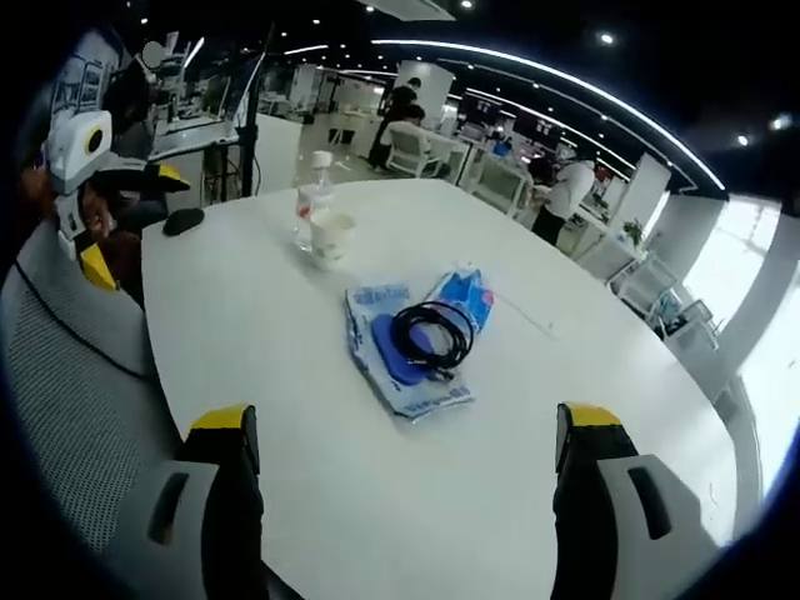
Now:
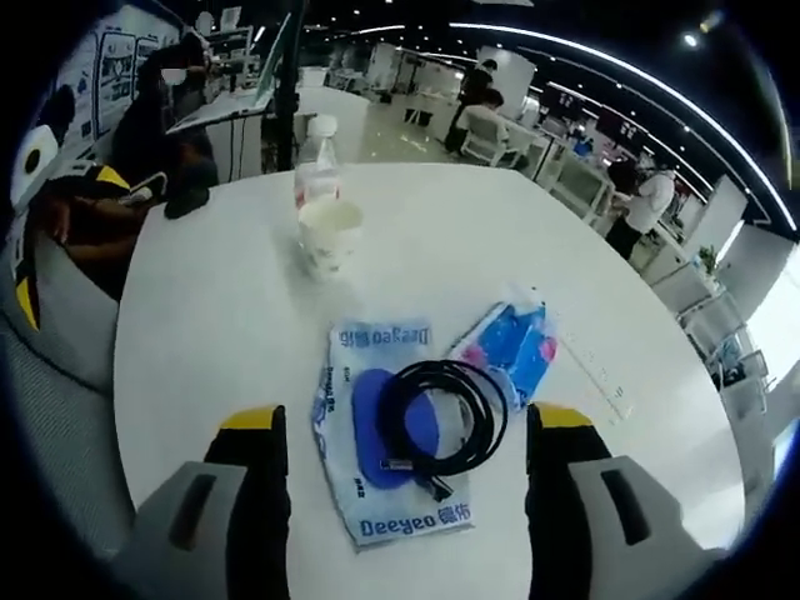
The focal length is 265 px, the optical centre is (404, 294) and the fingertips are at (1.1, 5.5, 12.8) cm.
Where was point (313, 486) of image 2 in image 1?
[362, 392]
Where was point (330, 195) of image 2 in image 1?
[327, 208]
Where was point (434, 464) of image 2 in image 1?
[437, 359]
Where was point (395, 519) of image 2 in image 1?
[425, 401]
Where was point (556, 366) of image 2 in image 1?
[497, 309]
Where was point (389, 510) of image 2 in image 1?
[419, 396]
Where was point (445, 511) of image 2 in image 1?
[454, 392]
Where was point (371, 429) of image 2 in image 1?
[391, 348]
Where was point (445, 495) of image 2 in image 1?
[450, 378]
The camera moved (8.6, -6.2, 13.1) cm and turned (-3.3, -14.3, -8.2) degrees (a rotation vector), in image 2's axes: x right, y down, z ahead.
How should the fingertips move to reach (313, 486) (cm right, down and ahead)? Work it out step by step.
In image 1: (362, 392)
Lens distortion: too large to triangulate
Depth by eye ≈ 16.3 cm
Right of the camera ≈ -7.4 cm
Down from the camera ≈ 15.6 cm
Offset = (right, down, depth) − fingertips = (-7.4, 15.6, 16.3) − (1.1, 5.5, 12.8) = (-8.5, 10.1, 3.5) cm
Between the fingers? no
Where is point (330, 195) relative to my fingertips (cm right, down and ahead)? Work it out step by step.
In image 1: (327, 208)
Lens distortion: small
Without the rotation = (327, 208) rotated by (3.3, 14.3, 8.2) degrees = (408, 189)
Disparity in x = 408 − 330 = 78 px
Pixels from centre = 408 − 404 = 4 px
Depth = (focal length × move right − pixels from centre × move ahead) / disparity = (265 × 8.6 − 4 × 13.1) / 78 = (2279 − 52.4) / 78 = 2226.6 / 78 = 28.5 cm
Right of the camera ≈ -8.7 cm
Down from the camera ≈ -11.6 cm
Offset = (right, down, depth) − fingertips = (-8.7, -11.6, 28.5) − (1.1, 5.5, 12.8) = (-9.8, -17.1, 15.7) cm
Between the fingers? no
